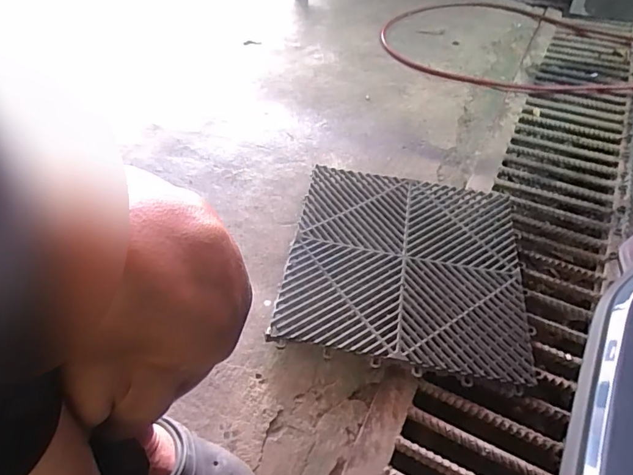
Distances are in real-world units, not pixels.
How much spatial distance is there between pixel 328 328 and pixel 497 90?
2.928ft

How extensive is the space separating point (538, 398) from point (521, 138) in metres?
0.68

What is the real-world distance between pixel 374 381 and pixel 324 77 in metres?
0.90

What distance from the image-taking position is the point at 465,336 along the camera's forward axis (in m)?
0.71

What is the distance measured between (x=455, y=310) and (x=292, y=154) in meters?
0.51

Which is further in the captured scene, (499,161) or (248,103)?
(248,103)

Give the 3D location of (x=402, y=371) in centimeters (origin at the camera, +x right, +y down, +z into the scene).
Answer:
(12.9, 19.9, 67.9)

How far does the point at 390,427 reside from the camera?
63.9 centimetres

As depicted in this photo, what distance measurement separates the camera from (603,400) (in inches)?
16.36

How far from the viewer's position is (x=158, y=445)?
20.81 inches

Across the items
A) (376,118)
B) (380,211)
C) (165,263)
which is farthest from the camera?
(376,118)

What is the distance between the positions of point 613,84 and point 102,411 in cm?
146.4

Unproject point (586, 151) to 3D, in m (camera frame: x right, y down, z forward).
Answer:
(0.635, -0.203, 1.059)

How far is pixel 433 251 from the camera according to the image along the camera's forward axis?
82.5 cm

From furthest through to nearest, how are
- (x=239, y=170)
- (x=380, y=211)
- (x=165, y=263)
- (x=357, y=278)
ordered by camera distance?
(x=239, y=170) → (x=380, y=211) → (x=357, y=278) → (x=165, y=263)

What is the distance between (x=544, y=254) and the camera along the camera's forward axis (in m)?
0.84

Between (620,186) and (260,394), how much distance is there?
835 millimetres

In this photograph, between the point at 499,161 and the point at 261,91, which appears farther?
the point at 261,91

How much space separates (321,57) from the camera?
4.483 ft

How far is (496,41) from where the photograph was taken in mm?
1408

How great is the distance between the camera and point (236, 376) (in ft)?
2.23

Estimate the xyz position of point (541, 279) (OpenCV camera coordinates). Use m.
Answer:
(0.394, 0.073, 0.799)

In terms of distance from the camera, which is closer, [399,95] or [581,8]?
[399,95]
